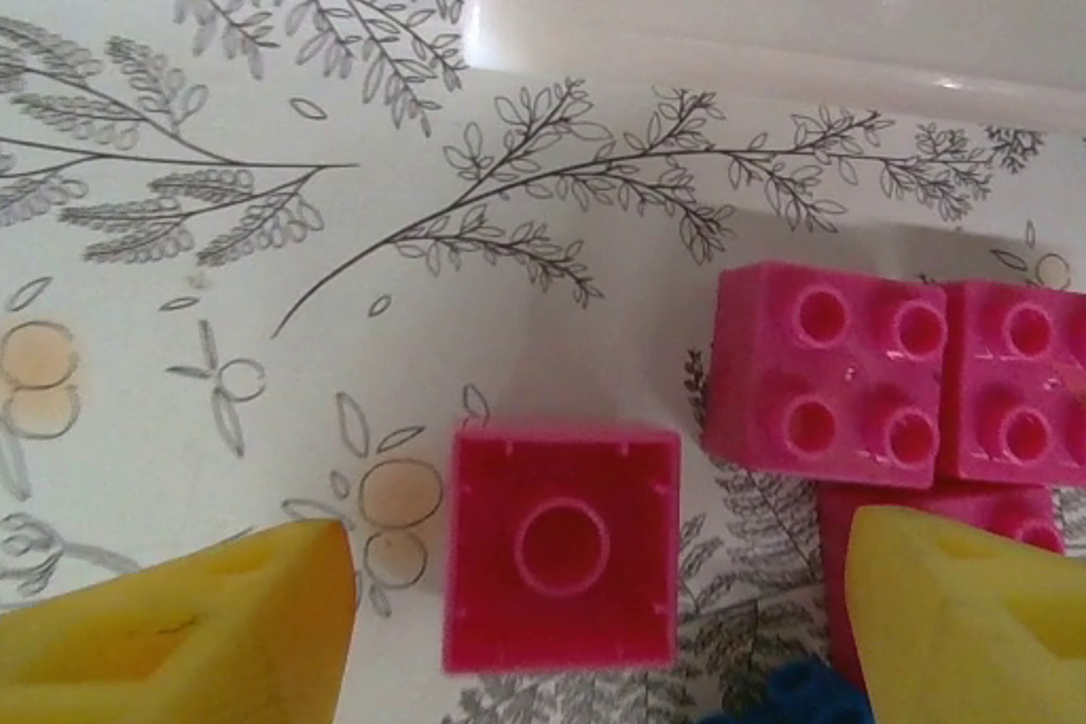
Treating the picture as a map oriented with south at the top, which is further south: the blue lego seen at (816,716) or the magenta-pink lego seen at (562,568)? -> The magenta-pink lego.
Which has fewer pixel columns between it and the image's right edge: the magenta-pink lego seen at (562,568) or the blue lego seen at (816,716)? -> The blue lego.
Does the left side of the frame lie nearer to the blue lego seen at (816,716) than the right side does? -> No.
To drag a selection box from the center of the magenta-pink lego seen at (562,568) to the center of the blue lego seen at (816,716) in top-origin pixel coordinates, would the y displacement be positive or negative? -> Positive.
